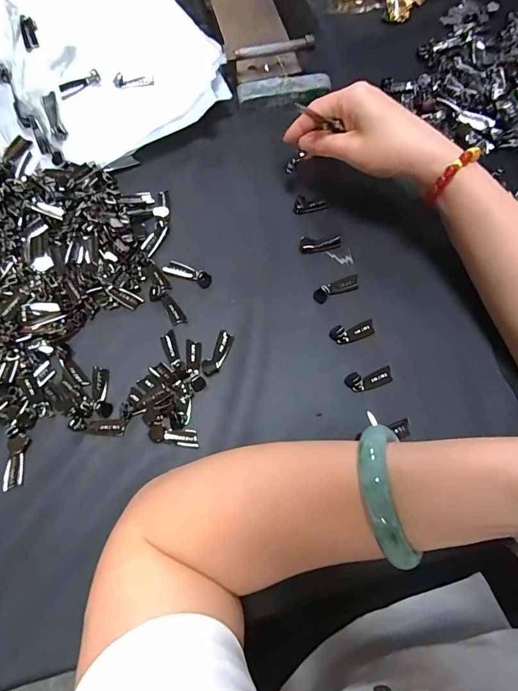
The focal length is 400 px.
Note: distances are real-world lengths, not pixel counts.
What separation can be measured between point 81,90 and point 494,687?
1.706 feet

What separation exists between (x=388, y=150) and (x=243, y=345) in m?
0.186

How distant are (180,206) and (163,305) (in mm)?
100

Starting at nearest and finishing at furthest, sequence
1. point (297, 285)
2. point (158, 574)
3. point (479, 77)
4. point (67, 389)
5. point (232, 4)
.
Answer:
point (158, 574)
point (67, 389)
point (297, 285)
point (479, 77)
point (232, 4)

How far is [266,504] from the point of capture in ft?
0.652

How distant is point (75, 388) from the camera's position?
31.2cm

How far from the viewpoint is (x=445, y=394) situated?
1.042 ft

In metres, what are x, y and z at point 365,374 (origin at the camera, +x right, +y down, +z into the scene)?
(0.085, 0.023, 0.321)

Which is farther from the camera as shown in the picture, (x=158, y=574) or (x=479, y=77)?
(x=479, y=77)

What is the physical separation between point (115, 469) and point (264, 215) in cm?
25.1

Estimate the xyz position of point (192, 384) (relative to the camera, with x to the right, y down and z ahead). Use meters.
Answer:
(-0.053, 0.030, 0.315)

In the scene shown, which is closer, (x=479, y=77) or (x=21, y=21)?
(x=21, y=21)

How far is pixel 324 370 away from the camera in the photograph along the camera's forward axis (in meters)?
0.324

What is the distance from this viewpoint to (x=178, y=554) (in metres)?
0.202

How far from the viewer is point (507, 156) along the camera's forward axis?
1.273ft

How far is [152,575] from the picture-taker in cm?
19.9

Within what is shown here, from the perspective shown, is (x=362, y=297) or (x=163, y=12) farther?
(x=163, y=12)

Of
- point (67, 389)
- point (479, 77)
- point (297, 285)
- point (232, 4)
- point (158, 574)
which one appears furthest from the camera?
point (232, 4)

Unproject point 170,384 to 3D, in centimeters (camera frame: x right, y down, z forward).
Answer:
(-7.0, 3.1, 31.4)

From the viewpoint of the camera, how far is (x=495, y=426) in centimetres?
30.7

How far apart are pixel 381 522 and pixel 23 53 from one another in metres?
0.456

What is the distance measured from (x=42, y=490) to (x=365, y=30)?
565mm

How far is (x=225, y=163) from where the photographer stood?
387 millimetres
